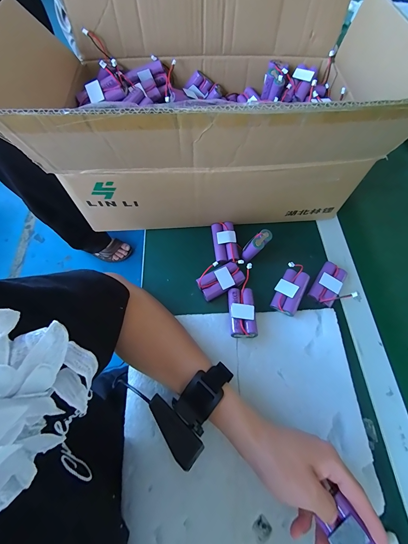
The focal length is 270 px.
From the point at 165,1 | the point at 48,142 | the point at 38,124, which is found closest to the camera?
the point at 38,124

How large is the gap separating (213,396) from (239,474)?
10.2 cm

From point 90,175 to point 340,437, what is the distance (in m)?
0.422

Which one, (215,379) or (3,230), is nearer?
(215,379)

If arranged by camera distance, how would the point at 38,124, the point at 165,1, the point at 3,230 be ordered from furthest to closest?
the point at 3,230 > the point at 165,1 > the point at 38,124

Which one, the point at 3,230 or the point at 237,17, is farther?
the point at 3,230

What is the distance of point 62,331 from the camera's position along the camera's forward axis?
20.0 cm

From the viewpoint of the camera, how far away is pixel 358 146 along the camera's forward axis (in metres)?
0.270

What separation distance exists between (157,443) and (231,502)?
0.313ft

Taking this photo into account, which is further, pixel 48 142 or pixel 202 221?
pixel 202 221

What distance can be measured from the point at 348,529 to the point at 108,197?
0.420 metres

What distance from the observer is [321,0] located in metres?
0.307

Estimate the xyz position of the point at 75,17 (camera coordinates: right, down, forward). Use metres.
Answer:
(-0.177, -0.349, 0.307)

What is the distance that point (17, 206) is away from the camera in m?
1.289

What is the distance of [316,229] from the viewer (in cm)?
45.6

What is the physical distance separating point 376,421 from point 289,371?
0.115 metres

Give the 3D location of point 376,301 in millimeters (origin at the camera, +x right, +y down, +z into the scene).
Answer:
(512, 71, 811)

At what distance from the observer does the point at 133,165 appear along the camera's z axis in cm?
28.5

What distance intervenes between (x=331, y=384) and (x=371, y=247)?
599 mm

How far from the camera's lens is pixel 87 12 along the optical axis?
30.4 cm

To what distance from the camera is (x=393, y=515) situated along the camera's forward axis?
337 millimetres

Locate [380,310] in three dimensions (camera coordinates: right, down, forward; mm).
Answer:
(518, 97, 805)

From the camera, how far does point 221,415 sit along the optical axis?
0.303 metres
